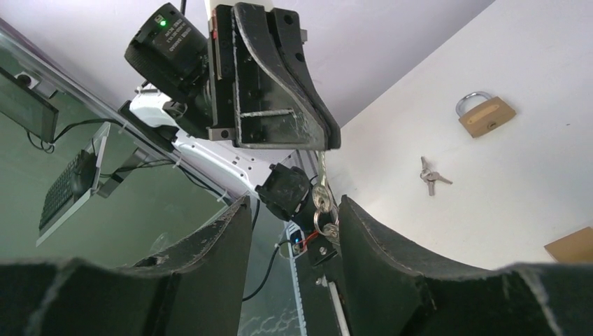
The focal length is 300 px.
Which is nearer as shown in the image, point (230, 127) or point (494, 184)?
point (230, 127)

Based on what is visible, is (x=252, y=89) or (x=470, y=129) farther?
(x=470, y=129)

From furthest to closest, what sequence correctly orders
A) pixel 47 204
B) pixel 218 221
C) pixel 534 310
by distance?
pixel 47 204 → pixel 218 221 → pixel 534 310

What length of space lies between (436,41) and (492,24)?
14.5 centimetres

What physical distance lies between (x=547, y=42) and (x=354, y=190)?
410mm

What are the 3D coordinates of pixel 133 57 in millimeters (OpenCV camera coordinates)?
(-145, -97, 262)

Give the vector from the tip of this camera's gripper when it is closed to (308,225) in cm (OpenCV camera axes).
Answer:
(1.9, 9.4, 43.3)

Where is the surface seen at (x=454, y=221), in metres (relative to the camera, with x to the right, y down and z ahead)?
(0.217, 0.075, 0.419)

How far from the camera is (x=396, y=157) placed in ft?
1.90

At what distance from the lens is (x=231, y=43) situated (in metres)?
0.21

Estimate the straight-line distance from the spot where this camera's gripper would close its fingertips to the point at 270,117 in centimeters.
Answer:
7.9

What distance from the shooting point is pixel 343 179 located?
25.52 inches

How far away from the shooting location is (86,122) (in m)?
0.73

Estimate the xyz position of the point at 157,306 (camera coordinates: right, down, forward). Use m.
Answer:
(-0.024, 0.023, 0.050)

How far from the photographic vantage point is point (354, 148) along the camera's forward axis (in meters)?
0.69

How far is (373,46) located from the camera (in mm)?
746

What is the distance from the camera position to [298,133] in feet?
0.61

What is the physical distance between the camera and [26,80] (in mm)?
645

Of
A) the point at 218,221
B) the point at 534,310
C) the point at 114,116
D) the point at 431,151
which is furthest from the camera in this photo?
the point at 114,116

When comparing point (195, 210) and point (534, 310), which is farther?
point (195, 210)

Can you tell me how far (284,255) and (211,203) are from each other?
43.9 centimetres

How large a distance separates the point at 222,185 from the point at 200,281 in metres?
0.84

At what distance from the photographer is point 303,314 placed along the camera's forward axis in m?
0.49

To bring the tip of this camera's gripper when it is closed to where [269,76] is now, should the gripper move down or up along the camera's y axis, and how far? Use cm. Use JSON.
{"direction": "up", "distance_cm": 7.9}

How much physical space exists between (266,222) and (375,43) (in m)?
0.52

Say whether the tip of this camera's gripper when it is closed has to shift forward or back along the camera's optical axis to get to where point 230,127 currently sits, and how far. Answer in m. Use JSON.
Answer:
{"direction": "forward", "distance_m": 0.076}

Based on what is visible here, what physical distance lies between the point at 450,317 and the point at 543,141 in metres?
0.47
